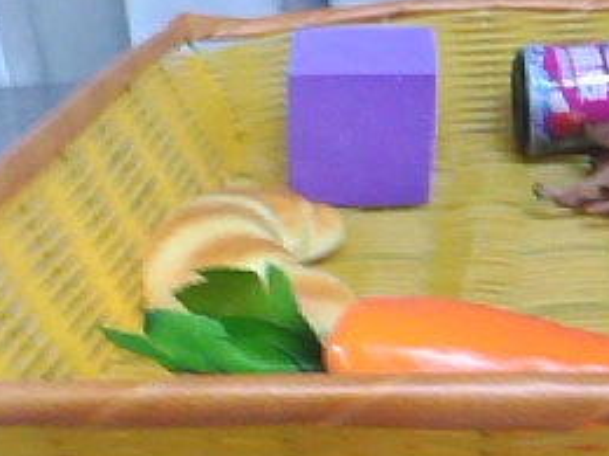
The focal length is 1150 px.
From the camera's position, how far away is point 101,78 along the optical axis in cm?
45.7

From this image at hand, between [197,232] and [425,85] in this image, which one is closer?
[197,232]

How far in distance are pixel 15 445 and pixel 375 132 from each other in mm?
269

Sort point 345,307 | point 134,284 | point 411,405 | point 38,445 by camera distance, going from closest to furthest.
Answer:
point 411,405, point 38,445, point 345,307, point 134,284

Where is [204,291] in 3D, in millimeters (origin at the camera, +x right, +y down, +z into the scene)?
(-29, 18, 333)

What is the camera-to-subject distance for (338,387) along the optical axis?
0.21m

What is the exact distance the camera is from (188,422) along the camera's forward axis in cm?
21.2

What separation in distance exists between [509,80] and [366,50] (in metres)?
0.09

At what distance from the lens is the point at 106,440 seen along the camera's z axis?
0.737 feet

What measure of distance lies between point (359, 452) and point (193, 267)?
14.8cm

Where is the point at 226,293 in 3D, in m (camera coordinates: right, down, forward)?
(-0.022, 0.019, 0.328)

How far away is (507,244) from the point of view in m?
0.44

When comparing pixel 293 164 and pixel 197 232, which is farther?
pixel 293 164

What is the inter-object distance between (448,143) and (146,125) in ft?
0.49

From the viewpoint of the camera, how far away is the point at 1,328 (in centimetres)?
31.2

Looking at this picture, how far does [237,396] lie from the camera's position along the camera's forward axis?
21.0cm

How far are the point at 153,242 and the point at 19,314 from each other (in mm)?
67

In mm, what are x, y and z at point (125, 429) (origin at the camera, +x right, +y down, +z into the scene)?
(-34, 38, 213)

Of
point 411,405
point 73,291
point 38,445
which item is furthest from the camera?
point 73,291

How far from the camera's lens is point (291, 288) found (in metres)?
0.33

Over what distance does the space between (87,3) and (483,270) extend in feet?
1.48

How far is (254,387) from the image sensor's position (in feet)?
0.70

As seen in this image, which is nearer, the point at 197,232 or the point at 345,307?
the point at 345,307
